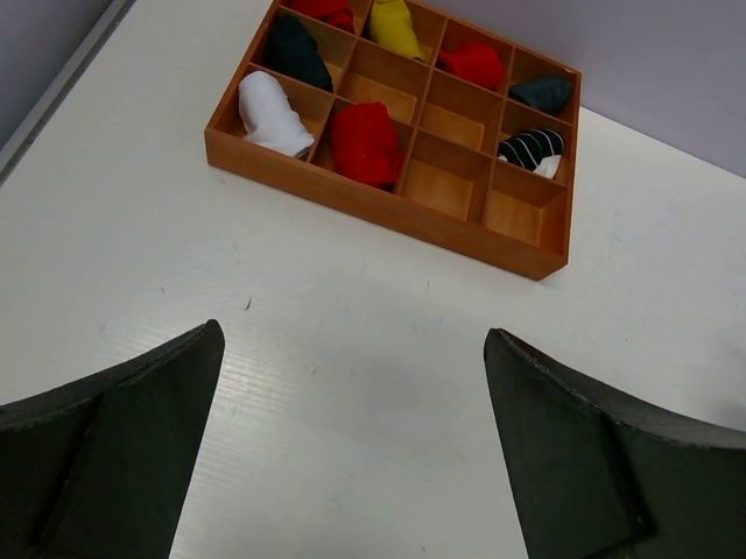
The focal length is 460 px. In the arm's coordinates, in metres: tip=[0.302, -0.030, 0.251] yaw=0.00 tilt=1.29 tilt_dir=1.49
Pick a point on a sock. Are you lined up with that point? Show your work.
Sock: pixel (273, 125)
Going straight down, the gripper lands at: (282, 417)
Offset right in the image: about -0.036 m
Offset up in the image: about 0.234 m
Image right, in the arm's axes = (cos(yaw), sin(yaw)) = (cos(0.00), sin(0.00)) = (1.000, 0.000)
Image up, in the arm's axes = (-sin(yaw), cos(yaw)) = (0.000, 1.000)
Move = offset right * image right + offset up * image up = -0.036 * (1.000, 0.000) + 0.234 * (0.000, 1.000) = (-0.036, 0.234) m
Target = tip + move = (0.302, -0.030) + (-0.036, 0.234) = (0.266, 0.204) m
Distance to move = sqrt((-0.036)^2 + 0.234^2) = 0.237 m
Lined up (within 0.02 m)? 0.237 >= 0.02, so no
